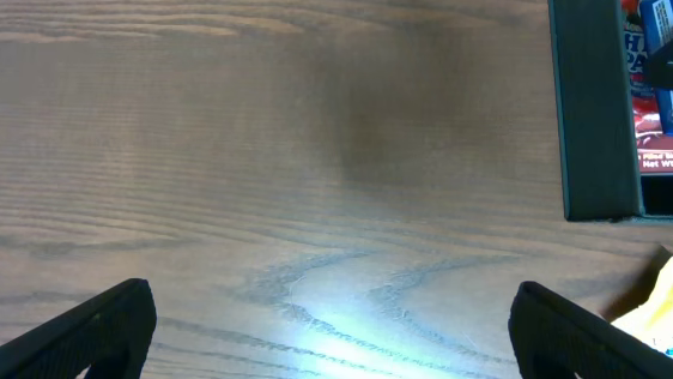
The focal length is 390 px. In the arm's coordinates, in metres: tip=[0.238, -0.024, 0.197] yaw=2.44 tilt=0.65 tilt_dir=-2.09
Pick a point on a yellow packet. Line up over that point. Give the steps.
Yellow packet: pixel (667, 323)
Spot straight below the gripper: (361, 256)
Gap right in the image ≈ 0.198 m
Gap up in the image ≈ -0.037 m
Image right, in the arm's axes = (cos(yaw), sin(yaw)) = (cos(2.44), sin(2.44)) = (-0.764, 0.645)
Image up, in the arm's axes = (-sin(yaw), cos(yaw)) = (-0.645, -0.764)
Move = gap right * image right + gap up * image up = 0.198 * (-0.764, 0.645) + (-0.037) * (-0.645, -0.764) = (-0.127, 0.156) m
Target = tip + move = (0.238, -0.024) + (-0.127, 0.156) = (0.111, 0.132) m
Distance to move = sqrt((-0.127)^2 + 0.156^2) = 0.201 m
Lined up already (within 0.02 m)? 0.201 >= 0.02, so no
